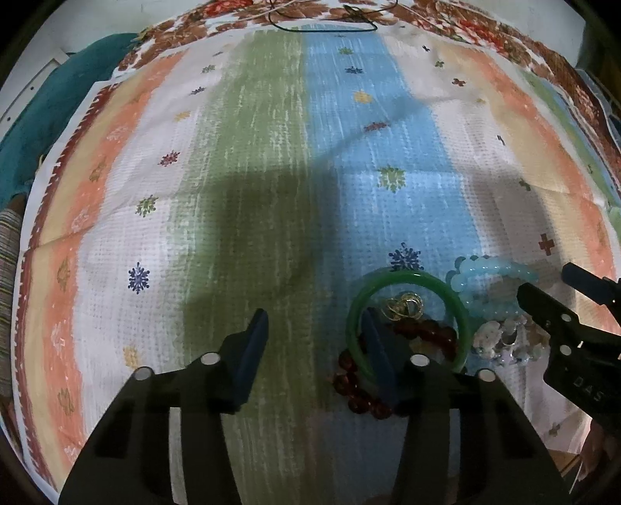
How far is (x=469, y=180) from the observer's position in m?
0.152

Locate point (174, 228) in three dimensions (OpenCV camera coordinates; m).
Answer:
(-0.099, -0.020, 0.148)

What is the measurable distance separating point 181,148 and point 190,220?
86 mm

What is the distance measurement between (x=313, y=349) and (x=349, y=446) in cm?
6.3

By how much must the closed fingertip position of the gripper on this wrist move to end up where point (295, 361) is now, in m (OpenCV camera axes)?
(-0.010, 0.022, -0.011)

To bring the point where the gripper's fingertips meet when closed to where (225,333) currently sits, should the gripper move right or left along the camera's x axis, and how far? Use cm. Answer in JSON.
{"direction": "left", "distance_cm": 5.1}

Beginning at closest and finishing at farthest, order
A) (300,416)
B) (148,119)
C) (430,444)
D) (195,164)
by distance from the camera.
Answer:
(430,444) < (300,416) < (195,164) < (148,119)

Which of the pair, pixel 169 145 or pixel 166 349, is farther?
pixel 169 145

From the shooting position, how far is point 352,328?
0.392 ft

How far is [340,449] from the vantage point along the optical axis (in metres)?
0.101

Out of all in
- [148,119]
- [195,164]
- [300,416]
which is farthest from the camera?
[148,119]

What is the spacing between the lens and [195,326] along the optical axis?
0.126m

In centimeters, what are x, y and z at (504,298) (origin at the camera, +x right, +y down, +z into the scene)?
(13.0, 2.9, 12.4)

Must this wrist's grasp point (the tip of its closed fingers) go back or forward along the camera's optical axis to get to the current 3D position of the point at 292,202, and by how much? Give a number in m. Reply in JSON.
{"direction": "forward", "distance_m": 0.023}

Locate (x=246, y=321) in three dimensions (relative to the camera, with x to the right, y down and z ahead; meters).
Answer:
(-0.038, 0.036, 0.128)

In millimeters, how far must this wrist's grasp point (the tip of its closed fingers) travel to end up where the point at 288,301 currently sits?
18

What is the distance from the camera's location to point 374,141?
16.6 centimetres

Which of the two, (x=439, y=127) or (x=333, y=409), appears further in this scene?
(x=439, y=127)

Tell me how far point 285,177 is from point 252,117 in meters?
0.082

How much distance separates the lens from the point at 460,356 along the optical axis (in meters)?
0.105

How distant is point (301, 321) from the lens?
12.8cm

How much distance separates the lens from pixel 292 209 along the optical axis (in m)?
0.152

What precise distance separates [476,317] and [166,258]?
207 millimetres

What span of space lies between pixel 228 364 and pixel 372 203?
125mm

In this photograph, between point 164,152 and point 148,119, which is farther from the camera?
point 148,119

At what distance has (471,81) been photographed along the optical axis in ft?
0.692
